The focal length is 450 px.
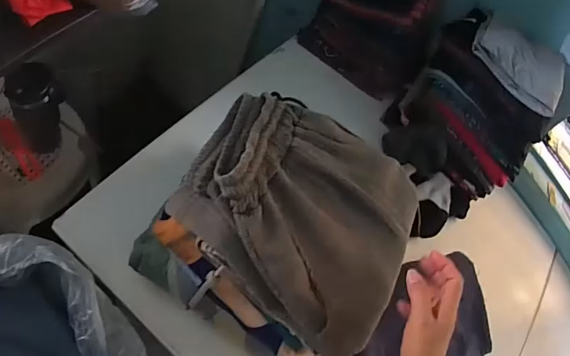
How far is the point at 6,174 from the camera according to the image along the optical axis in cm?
77.5

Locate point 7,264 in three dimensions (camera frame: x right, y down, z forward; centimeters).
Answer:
(-28.5, 8.7, 38.9)

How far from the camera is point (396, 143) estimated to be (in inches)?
33.96

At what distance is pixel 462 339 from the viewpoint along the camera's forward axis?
657 millimetres

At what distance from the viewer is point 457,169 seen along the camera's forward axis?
844 millimetres

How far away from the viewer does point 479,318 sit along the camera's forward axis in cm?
68.5

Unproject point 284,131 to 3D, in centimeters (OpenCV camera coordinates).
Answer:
(0.0, -4.9, 47.0)

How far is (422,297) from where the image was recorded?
38.2 cm

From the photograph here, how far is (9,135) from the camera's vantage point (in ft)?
2.67

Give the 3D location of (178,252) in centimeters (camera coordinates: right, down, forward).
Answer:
(-12.4, 8.7, 50.1)

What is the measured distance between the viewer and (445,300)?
0.39m

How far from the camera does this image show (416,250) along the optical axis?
79.0 cm
